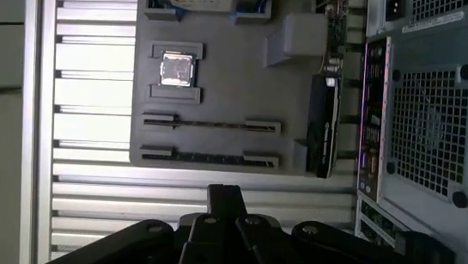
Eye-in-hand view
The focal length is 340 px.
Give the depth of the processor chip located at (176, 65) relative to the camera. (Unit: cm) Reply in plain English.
The distance between the lens and the processor chip located at (176, 65) is 35.6 centimeters.
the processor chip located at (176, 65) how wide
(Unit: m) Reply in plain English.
The processor chip located at (176, 65) measures 0.034 meters across.
